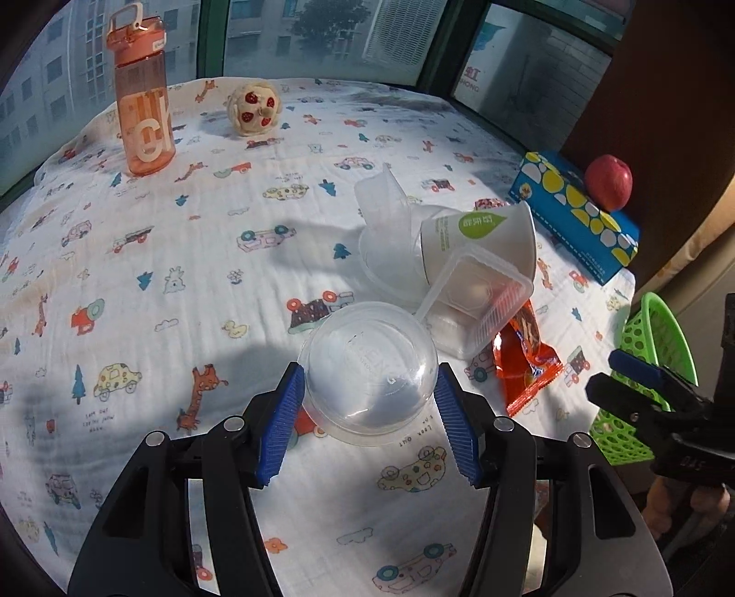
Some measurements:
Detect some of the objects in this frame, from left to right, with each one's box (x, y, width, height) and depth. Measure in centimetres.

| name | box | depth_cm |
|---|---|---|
| clear plastic container | [299, 302, 139, 144] | 12.5 |
| clear plastic container | [355, 164, 104, 145] | 24.4 |
| clear plastic container | [416, 244, 117, 116] | 18.2 |
| orange snack wrapper | [492, 301, 72, 116] | 18.5 |
| blue tissue box | [509, 152, 130, 133] | 32.7 |

